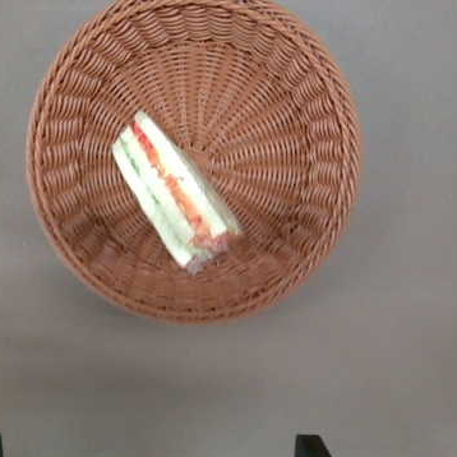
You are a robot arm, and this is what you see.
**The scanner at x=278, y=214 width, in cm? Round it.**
scanner not visible

